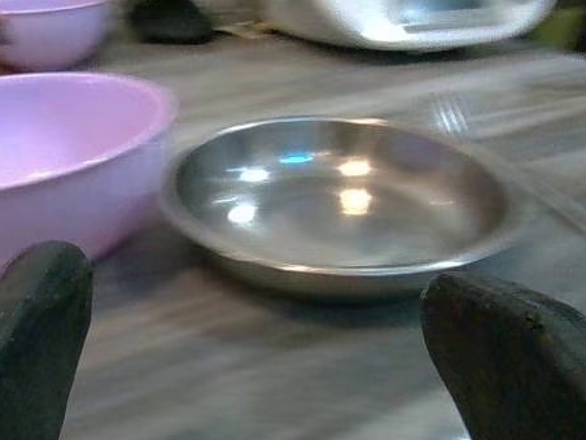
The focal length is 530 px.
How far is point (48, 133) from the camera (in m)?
0.26
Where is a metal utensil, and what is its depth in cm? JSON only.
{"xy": [318, 208], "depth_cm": 25.2}
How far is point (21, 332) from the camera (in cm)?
6.8
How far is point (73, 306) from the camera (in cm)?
8.8
